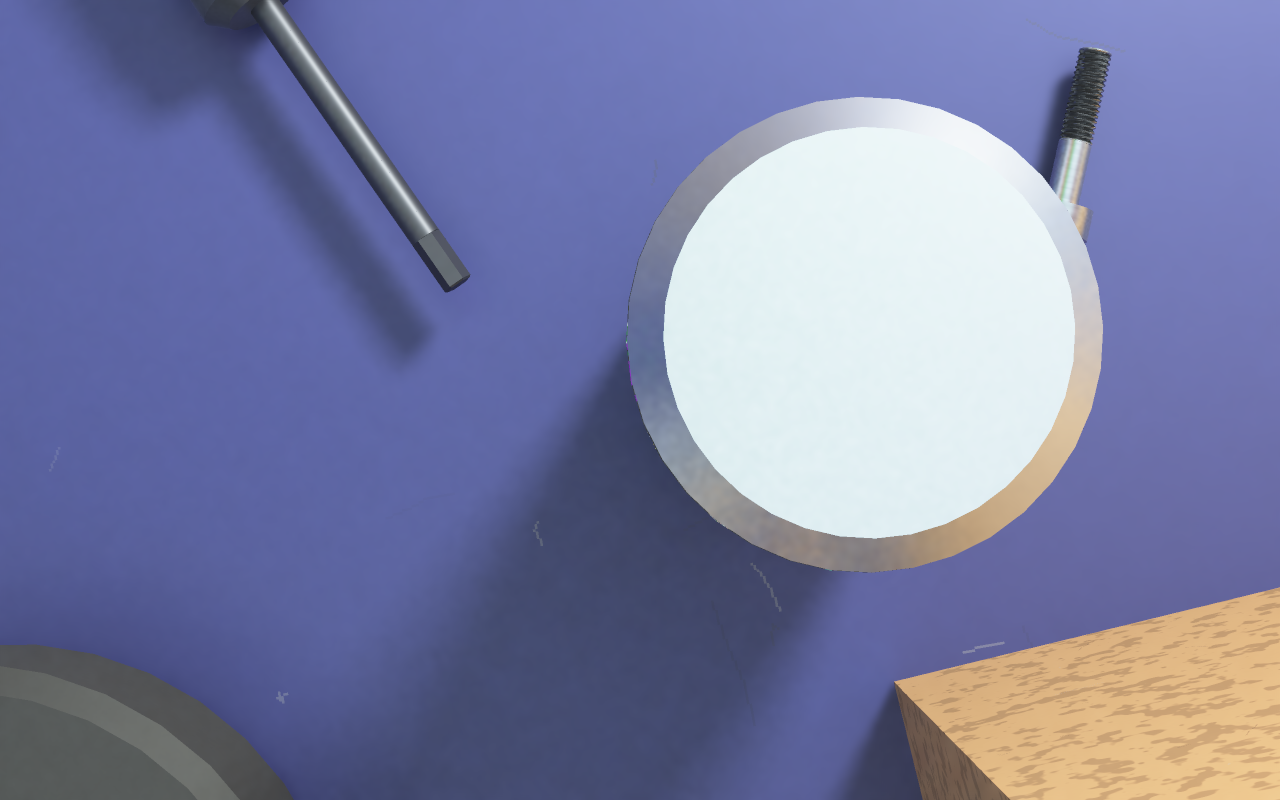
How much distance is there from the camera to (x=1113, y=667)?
0.300m

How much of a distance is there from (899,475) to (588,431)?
139 mm

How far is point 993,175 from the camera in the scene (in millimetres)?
206

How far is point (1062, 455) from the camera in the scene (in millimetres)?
208

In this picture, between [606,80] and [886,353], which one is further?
[606,80]

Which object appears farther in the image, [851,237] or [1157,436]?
[1157,436]

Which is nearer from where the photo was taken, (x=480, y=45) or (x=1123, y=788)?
(x=1123, y=788)

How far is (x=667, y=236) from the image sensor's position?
208 millimetres

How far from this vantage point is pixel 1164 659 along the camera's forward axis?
29.7 centimetres

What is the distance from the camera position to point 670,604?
339mm

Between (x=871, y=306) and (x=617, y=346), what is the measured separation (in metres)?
0.137

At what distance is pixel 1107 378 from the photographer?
1.113 ft

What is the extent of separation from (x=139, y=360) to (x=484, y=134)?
0.075 metres

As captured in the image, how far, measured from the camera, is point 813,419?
0.673ft

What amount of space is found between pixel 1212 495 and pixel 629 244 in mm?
114

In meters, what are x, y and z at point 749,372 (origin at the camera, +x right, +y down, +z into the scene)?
(0.012, -0.003, 0.205)

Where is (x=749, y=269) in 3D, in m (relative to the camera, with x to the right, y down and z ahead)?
(0.012, -0.014, 0.206)
